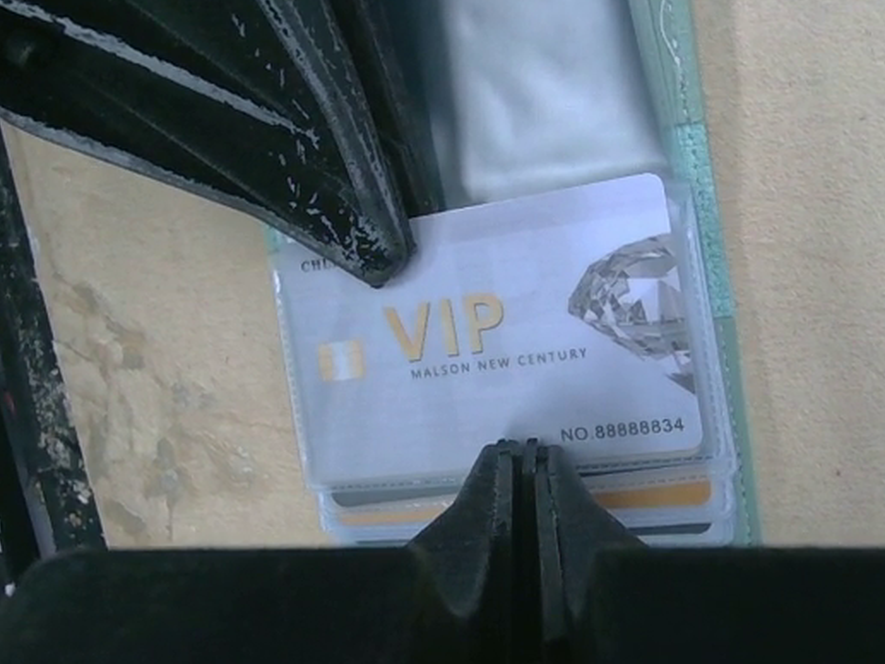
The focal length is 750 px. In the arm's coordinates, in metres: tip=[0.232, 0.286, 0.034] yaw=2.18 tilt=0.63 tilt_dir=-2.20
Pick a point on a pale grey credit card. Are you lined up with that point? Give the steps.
Pale grey credit card: pixel (521, 341)
Going straight down, the gripper lands at: (555, 428)
Error right in the picture ≈ -0.002 m
Error up in the picture ≈ 0.026 m
Picture right, in the arm's axes = (cos(yaw), sin(yaw)) = (cos(2.18), sin(2.18)) = (-0.572, 0.820)
Picture up, in the arm's axes = (-sin(yaw), cos(yaw)) = (-0.820, -0.572)
Move = error right × picture right + error up × picture up = -0.002 × (-0.572, 0.820) + 0.026 × (-0.820, -0.572) = (-0.020, -0.017) m
New position = tip + move = (0.232, 0.286) + (-0.020, -0.017) = (0.212, 0.269) m
Distance to move = √((-0.020)² + (-0.017)²) = 0.026 m
Lined up (within 0.02 m)? 0.026 ≥ 0.02, so no
